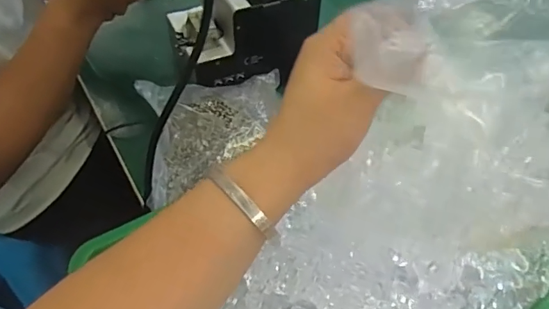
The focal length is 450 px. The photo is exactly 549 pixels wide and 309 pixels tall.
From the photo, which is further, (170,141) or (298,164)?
(170,141)

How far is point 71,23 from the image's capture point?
1.592 feet

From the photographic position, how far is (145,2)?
713 mm

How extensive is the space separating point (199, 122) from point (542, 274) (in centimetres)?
39.9

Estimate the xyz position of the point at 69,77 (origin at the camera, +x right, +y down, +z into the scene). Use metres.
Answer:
(-0.234, -0.089, 0.527)

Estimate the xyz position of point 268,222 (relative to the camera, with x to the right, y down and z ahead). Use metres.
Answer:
(-0.003, 0.039, 0.260)

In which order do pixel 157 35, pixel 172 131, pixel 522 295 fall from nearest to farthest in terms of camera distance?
pixel 522 295 < pixel 172 131 < pixel 157 35

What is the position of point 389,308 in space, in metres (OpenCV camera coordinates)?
(0.086, 0.113, 0.331)

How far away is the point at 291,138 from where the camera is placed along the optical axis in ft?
0.824

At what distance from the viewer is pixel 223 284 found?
0.255 metres

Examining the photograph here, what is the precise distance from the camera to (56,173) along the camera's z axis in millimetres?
708

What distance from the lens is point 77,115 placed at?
0.723 m

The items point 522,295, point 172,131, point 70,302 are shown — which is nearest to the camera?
point 70,302

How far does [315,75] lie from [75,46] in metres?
0.364

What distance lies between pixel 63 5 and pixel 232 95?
0.207 metres

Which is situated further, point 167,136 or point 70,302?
point 167,136

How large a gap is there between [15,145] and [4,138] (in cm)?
2.7

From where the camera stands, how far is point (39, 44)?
46.1 cm

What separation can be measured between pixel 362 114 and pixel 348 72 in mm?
26

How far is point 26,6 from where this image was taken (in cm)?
61.5

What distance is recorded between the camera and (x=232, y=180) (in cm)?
24.5

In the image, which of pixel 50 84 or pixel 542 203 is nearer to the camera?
pixel 542 203

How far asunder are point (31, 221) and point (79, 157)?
0.121 metres
